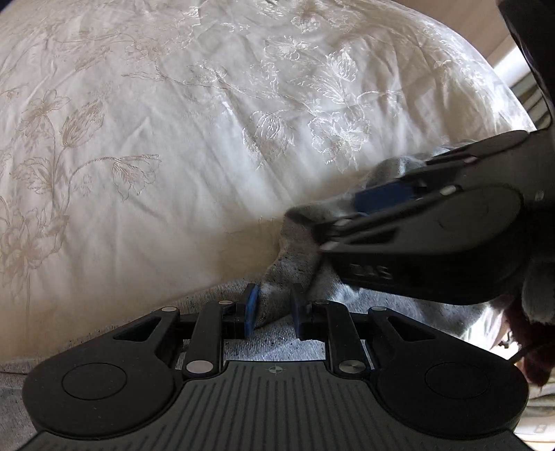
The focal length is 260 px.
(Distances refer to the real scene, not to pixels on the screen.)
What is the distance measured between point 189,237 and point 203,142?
0.085 m

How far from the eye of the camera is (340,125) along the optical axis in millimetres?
257

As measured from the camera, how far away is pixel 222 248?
0.660 ft

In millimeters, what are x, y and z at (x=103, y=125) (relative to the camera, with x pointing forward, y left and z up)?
(190, 166, 103)

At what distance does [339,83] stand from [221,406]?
0.332 metres

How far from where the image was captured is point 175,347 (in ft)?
0.264

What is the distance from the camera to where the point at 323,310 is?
0.325 feet

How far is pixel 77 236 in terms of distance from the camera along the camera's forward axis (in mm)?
166

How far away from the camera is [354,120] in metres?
0.266

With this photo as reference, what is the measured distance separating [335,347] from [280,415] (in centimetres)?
3.0

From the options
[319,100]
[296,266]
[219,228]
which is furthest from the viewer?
[319,100]

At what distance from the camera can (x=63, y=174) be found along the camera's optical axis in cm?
17.0

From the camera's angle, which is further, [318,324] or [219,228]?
[219,228]

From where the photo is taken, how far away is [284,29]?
281 mm

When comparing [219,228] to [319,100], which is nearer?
[219,228]

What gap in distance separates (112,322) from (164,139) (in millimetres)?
160

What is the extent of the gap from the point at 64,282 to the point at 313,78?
329 mm

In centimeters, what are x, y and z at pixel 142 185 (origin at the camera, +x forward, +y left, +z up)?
(18.9, 11.1, 3.9)

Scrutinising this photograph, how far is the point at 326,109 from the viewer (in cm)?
25.6

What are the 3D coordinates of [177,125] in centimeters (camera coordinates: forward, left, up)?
(20.9, 9.1, 9.8)

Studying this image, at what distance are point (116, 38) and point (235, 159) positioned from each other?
0.831 ft

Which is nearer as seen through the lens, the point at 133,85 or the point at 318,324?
the point at 318,324

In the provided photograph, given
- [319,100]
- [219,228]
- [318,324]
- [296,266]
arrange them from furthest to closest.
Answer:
1. [319,100]
2. [219,228]
3. [296,266]
4. [318,324]
